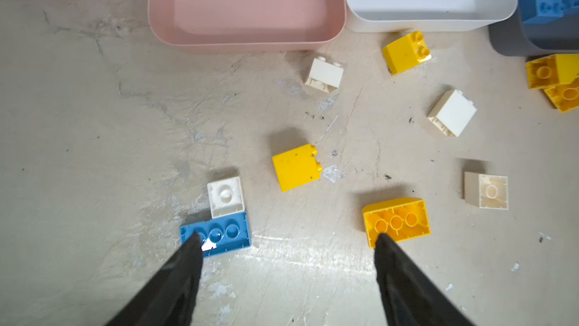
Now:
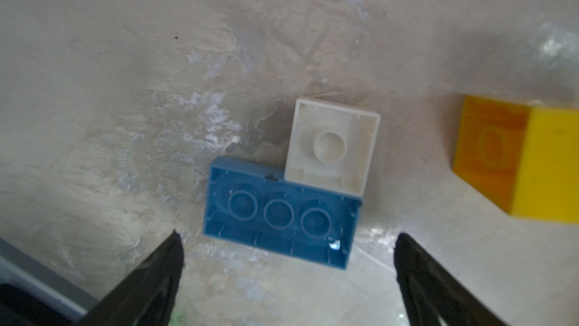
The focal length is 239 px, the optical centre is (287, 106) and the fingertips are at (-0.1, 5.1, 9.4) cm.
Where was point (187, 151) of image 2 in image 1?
[166, 229]
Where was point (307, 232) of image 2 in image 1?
[230, 237]
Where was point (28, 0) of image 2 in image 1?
[69, 192]
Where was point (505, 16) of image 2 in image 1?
[272, 123]
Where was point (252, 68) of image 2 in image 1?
[187, 179]
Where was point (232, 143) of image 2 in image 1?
[187, 215]
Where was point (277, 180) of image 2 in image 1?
[209, 220]
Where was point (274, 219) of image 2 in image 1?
[214, 239]
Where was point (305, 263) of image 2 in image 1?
[234, 253]
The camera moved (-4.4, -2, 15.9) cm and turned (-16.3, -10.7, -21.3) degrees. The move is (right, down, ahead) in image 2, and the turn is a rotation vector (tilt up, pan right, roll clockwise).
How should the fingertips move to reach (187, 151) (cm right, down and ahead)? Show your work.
Match in image 1: (166, 229)
Lens distortion: small, but non-square pixels can throw off triangulation
Depth ≈ 11.4 cm
Right of the camera = (x − centre x) × depth ÷ focal length = (187 − 287) × 11.4 ÷ 239 = -4.8 cm
Down from the camera = (y − centre y) × depth ÷ focal length = (151 − 106) × 11.4 ÷ 239 = 2.1 cm
Offset = (right, down, depth) − fingertips = (-4.8, 2.1, 11.4) − (-0.1, 5.1, 9.4) = (-4.7, -3.0, 2.0) cm
Between the fingers? no
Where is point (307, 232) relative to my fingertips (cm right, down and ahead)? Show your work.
Match in image 1: (230, 237)
Lens distortion: small
With the camera's turn undone = (230, 237) rotated by (16.3, 10.7, 21.3) degrees = (252, 139)
Disparity in y = 139 − 232 = -93 px
Pixels from centre = 139 − 106 = 33 px
Depth = (focal length × move down − pixels from centre × move ahead) ÷ disparity = (239 × (-2) − 33 × 15.9) ÷ (-93) = (-478 − 524.7) ÷ (-93) = -1002.7 ÷ (-93) = 10.8 cm
Right of the camera ≈ 0.9 cm
Down from the camera ≈ 5.3 cm
Offset = (right, down, depth) − fingertips = (0.9, 5.3, 10.8) − (-0.1, 5.1, 9.4) = (1.0, 0.2, 1.4) cm
Between the fingers? maybe
